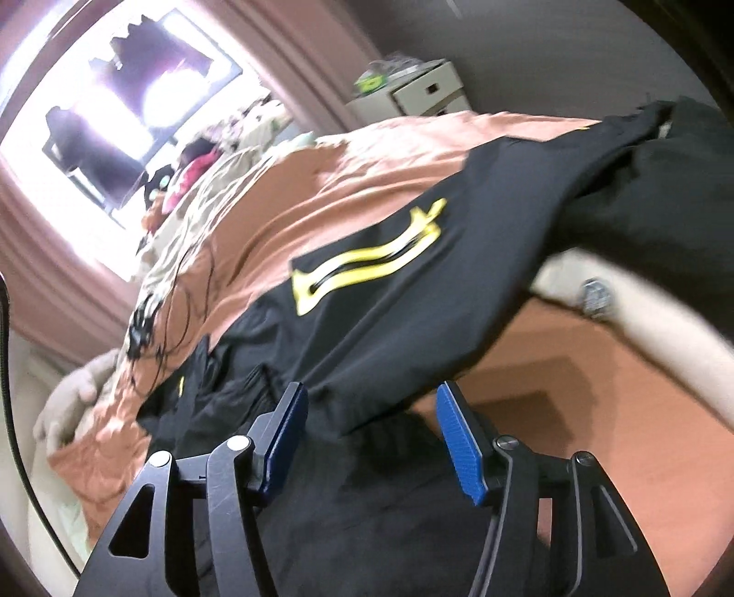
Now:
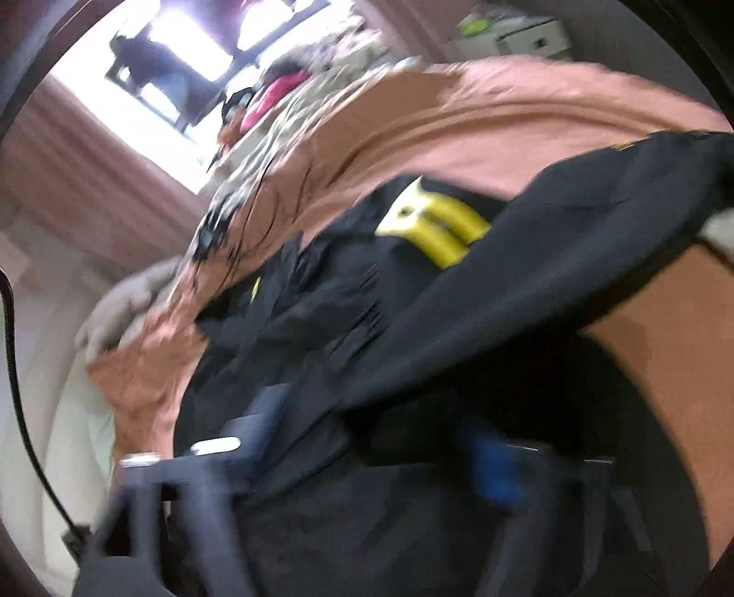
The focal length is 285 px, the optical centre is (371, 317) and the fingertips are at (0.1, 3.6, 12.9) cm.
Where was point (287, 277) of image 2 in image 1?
[201, 378]
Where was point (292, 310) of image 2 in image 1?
[205, 408]
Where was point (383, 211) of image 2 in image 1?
[266, 314]
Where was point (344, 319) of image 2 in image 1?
[237, 417]
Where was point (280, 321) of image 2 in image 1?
[198, 418]
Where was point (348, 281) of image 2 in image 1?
[240, 382]
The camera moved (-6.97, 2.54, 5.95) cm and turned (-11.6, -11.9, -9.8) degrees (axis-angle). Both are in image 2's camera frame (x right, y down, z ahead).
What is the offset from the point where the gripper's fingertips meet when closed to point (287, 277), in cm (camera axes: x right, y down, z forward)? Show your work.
In image 1: (201, 378)
Lens distortion: too large to triangulate
Estimated depth ≈ 35.6 cm
Right of the camera ≈ -10.9 cm
Down from the camera ≈ -5.1 cm
From the fingertips = (right, down, depth) − fingertips = (-10.9, -5.1, 35.6) − (0.1, 3.6, 12.9) = (-11.0, -8.7, 22.7) cm
Between the fingers? no
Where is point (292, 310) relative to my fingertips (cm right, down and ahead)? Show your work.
In image 1: (205, 408)
Lens distortion: too large to triangulate
Estimated depth ≈ 30.0 cm
Right of the camera ≈ -8.6 cm
Down from the camera ≈ -0.8 cm
From the fingertips = (right, down, depth) − fingertips = (-8.6, -0.8, 30.0) − (0.1, 3.6, 12.9) = (-8.7, -4.4, 17.1) cm
Between the fingers? no
